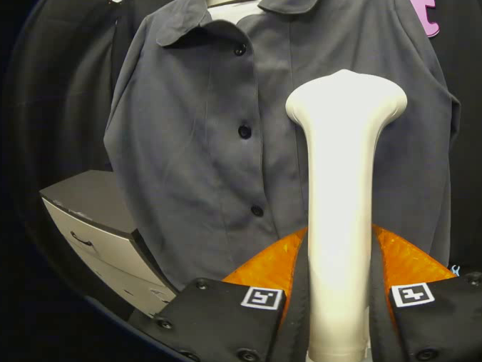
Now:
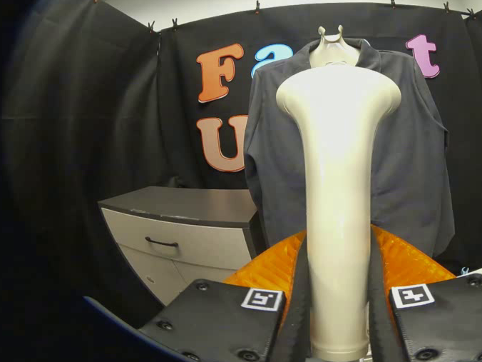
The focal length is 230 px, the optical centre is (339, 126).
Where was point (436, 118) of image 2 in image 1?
[436, 62]
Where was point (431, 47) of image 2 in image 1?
[429, 2]
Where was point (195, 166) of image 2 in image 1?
hidden
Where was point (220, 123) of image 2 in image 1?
hidden
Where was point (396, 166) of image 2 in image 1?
hidden
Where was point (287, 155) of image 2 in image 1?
[152, 132]
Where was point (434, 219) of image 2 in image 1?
hidden
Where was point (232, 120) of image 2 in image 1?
hidden
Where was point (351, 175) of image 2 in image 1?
moved
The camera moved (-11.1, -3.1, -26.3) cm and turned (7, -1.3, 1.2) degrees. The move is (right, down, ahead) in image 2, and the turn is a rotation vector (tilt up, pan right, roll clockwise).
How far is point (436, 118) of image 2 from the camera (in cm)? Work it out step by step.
Match in image 1: (436, 62)
Lens distortion: too large to triangulate
Depth ≈ 48.4 cm
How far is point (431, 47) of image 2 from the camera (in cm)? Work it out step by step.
Match in image 1: (429, 2)
Lens distortion: too large to triangulate
Depth ≈ 121.3 cm
